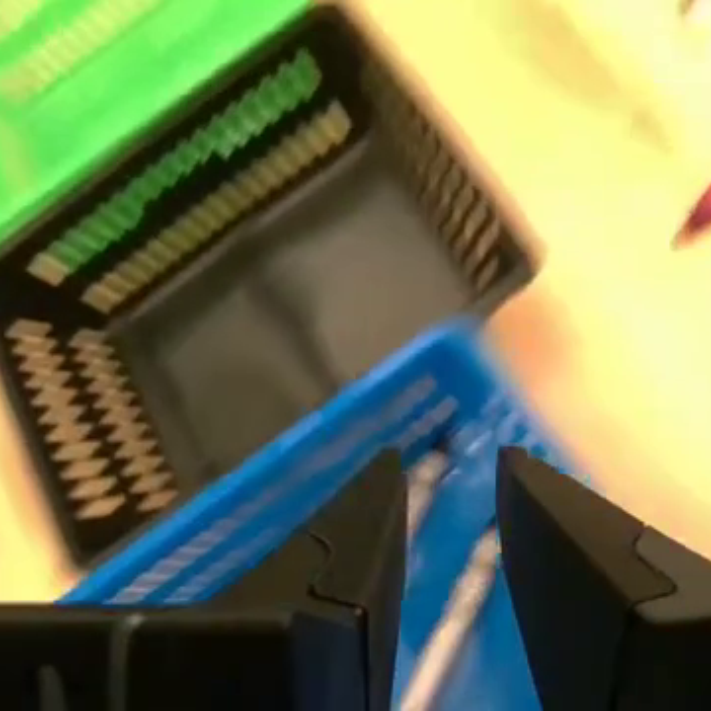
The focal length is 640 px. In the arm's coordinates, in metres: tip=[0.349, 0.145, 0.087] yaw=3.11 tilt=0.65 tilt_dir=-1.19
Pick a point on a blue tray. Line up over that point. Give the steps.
Blue tray: at (437, 394)
Spot straight below the gripper: (521, 487)
Offset right in the image ~ -0.019 m
Offset up in the image ~ 0.025 m
Image right, in the arm's axes = (cos(yaw), sin(yaw)) = (cos(3.11), sin(3.11)) = (-1.000, 0.032)
Image up, in the arm's axes = (-sin(yaw), cos(yaw)) = (-0.032, -1.000)
Move = offset right * image right + offset up * image up = -0.019 * (-1.000, 0.032) + 0.025 * (-0.032, -1.000) = (0.018, -0.026) m
New position = tip + move = (0.349, 0.145) + (0.018, -0.026) = (0.367, 0.119) m
Length of the move = sqrt(0.018**2 + (-0.026)**2) = 0.032 m
Lined up before the move (within 0.02 m)? 0.032 >= 0.02, so no
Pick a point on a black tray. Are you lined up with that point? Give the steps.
Black tray: at (311, 247)
Spot straight below the gripper: (521, 487)
Offset right in the image ~ -0.073 m
Offset up in the image ~ 0.087 m
Image right, in the arm's axes = (cos(yaw), sin(yaw)) = (cos(3.11), sin(3.11)) = (-1.000, 0.032)
Image up, in the arm's axes = (-sin(yaw), cos(yaw)) = (-0.032, -1.000)
Move = offset right * image right + offset up * image up = -0.073 * (-1.000, 0.032) + 0.087 * (-0.032, -1.000) = (0.070, -0.089) m
New position = tip + move = (0.349, 0.145) + (0.070, -0.089) = (0.419, 0.056) m
Length of the move = sqrt(0.070**2 + (-0.089)**2) = 0.113 m
Lined up (within 0.02 m)? 0.113 >= 0.02, so no
